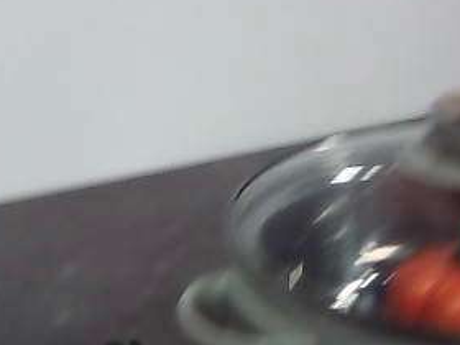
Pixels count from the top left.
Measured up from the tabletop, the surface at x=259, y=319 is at 12.1cm.
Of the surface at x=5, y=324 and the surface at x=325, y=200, the surface at x=325, y=200 is higher.
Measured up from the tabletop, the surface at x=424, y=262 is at 10.4cm.
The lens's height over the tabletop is 30.5cm.
